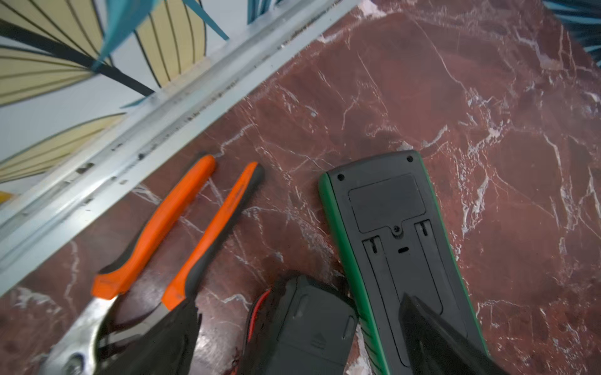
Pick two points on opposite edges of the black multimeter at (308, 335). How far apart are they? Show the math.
Real span: about 7.4 cm
Edge pixels: (247, 318), (351, 347)
Apparent span = sqrt((351 - 247)^2 + (347 - 318)^2) = 108 px
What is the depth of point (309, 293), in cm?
13.5
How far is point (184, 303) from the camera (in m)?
0.09
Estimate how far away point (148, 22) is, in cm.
16.6
